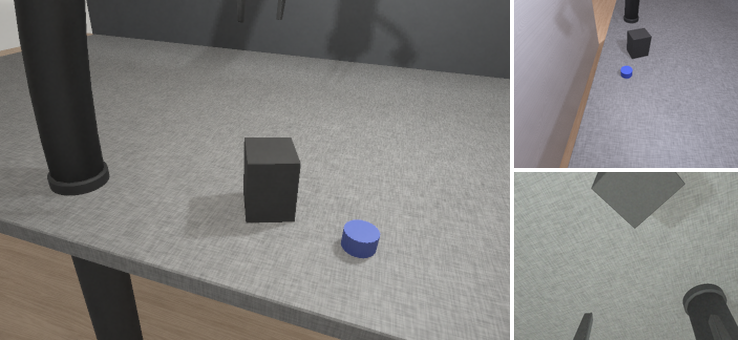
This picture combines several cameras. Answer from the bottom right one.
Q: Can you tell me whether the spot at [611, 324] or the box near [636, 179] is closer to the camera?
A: box near [636, 179]
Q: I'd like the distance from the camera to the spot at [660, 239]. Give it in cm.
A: 39.4
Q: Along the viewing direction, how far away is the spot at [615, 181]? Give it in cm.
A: 24.4
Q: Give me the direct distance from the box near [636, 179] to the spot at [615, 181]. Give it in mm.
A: 23
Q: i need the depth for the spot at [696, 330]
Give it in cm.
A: 39.7
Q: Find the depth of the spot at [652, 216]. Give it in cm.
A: 37.0
